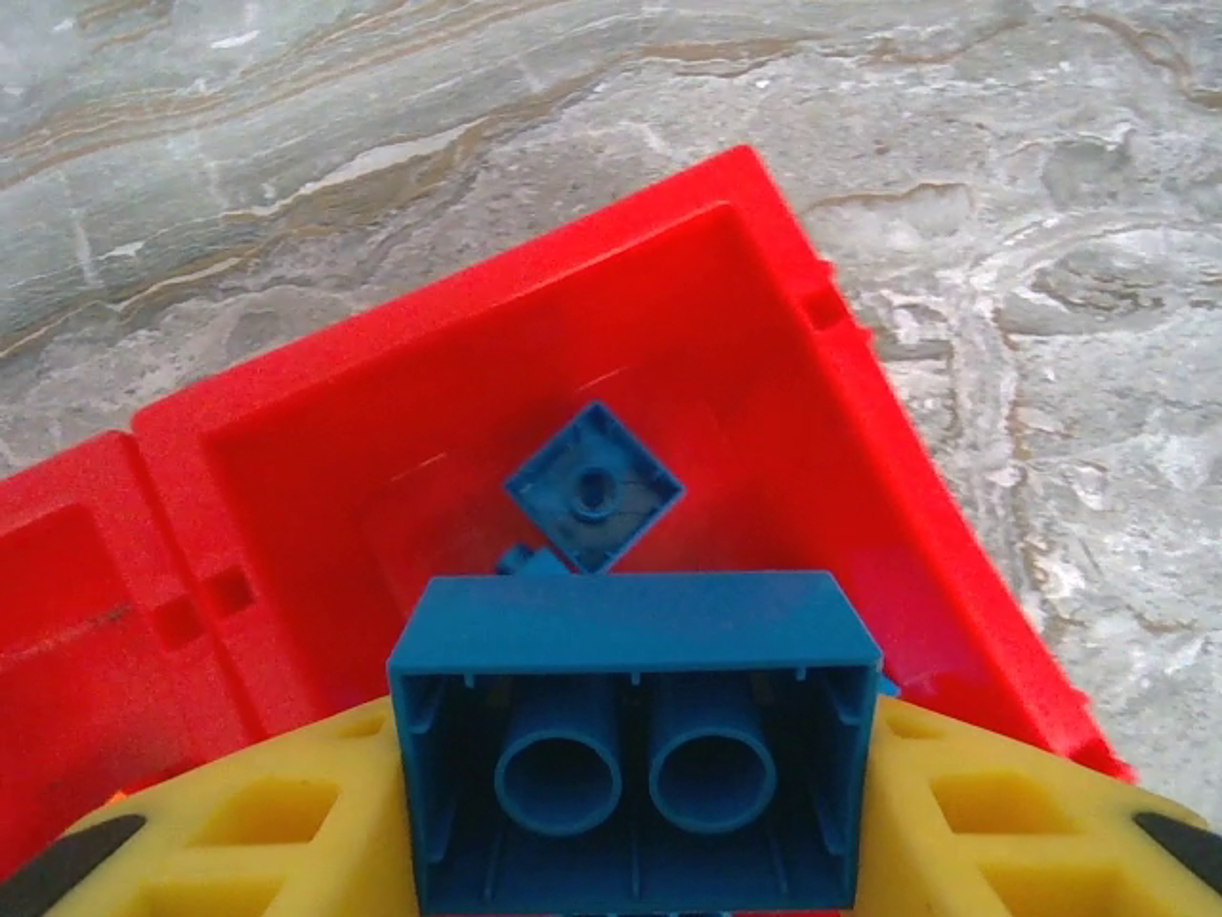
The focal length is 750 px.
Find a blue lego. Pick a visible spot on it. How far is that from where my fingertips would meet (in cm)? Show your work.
Where the fingertips would meet: pixel (630, 741), depth ≈ 9.3 cm
Blue lego: pixel (697, 778), depth ≈ 8.1 cm
Forward = object depth - fingertip depth = 8.1 - 9.3 = -1.2 cm
Right of the fingertips ≈ 0.7 cm
Down from the fingertips ≈ -0.1 cm
Total distance = sqrt(forward^2 + right^2 + down^2) = sqrt((-1.2)^2 + 0.7^2 + (-0.1)^2) = 1.4 cm
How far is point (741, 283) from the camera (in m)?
0.15
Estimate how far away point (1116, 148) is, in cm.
23.0
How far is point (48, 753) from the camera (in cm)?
18.3
